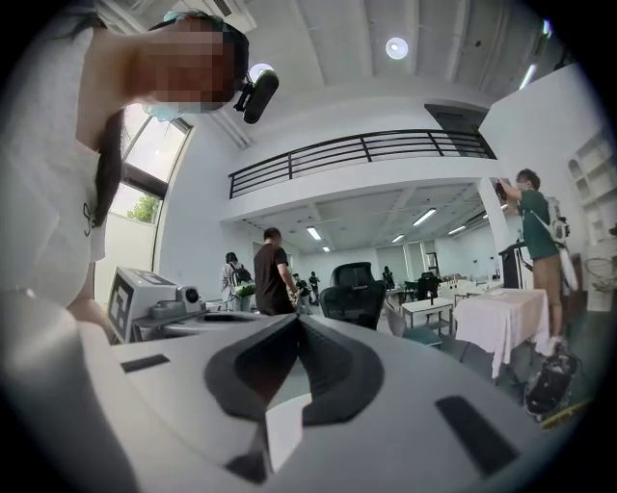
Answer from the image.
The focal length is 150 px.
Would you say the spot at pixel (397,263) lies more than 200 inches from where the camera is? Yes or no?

no

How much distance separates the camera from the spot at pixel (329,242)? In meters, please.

4.54 meters

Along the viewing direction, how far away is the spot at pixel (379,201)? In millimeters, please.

2723 millimeters

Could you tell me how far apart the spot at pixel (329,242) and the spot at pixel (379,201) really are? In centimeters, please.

211 centimeters

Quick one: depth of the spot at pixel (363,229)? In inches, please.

162 inches

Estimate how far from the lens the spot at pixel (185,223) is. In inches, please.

80 inches

